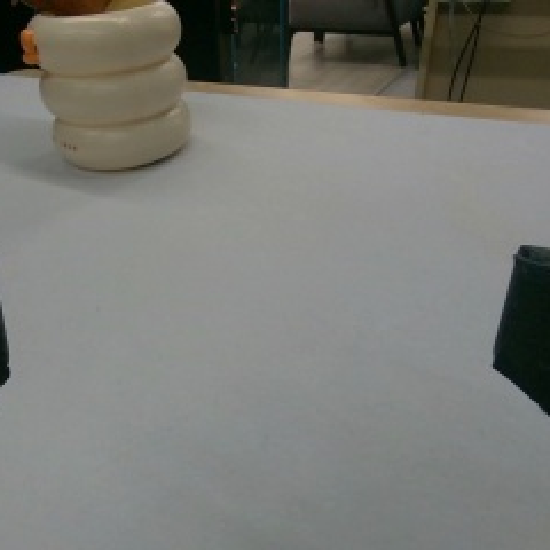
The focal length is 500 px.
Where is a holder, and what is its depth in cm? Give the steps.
Location: (115, 88)
Opposite edges: (40, 88), (186, 80)
Size in the image = sqrt((186 - 40)^2 + (88 - 80)^2) = 146 px
Physical size: about 9.8 cm
Depth = focal length * physical size / size in the image = 500 * 9.8 / 146 = 33.6 cm
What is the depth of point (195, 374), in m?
0.191
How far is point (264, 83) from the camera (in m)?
1.988
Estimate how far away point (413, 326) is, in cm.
20.2
